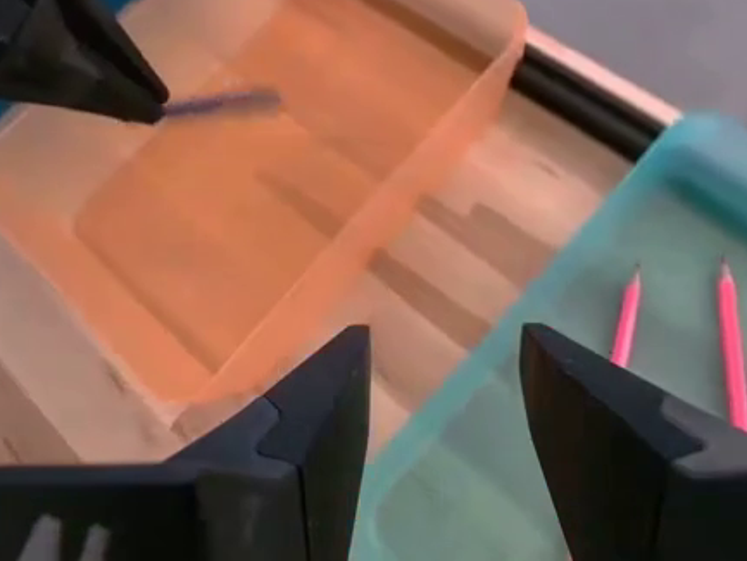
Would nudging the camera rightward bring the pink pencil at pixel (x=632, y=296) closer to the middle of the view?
yes
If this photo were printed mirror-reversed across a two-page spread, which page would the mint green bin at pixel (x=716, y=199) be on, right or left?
left
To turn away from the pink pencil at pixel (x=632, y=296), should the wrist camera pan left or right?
left
